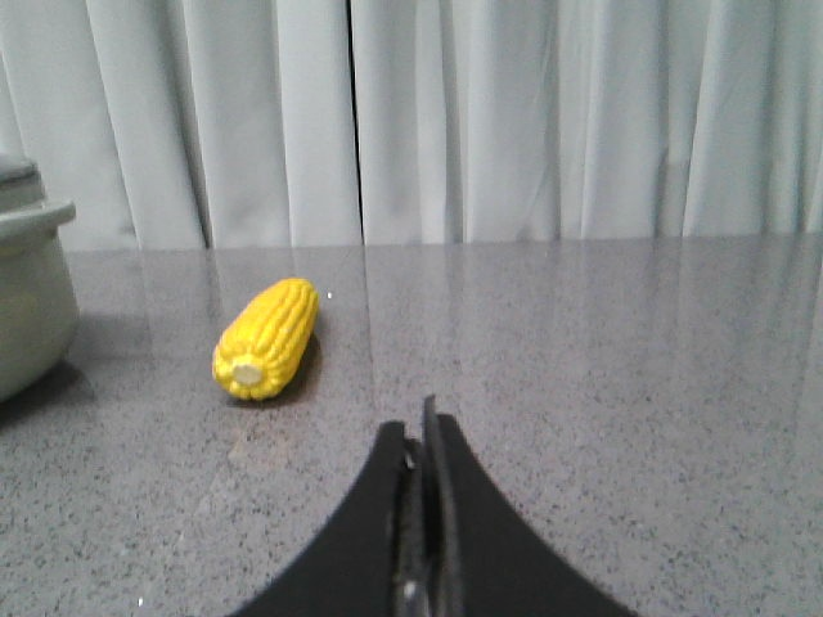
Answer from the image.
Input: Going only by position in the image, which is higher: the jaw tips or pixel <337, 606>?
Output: In the image, the jaw tips appear higher than pixel <337, 606>.
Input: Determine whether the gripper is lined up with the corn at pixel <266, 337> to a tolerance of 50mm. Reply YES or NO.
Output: NO
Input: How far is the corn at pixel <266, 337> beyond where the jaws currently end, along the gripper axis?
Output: It's 251mm.
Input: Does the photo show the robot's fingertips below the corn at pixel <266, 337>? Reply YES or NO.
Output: YES.
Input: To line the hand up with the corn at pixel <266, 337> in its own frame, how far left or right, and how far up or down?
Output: It's 90mm left and 88mm down in the gripper's frame.
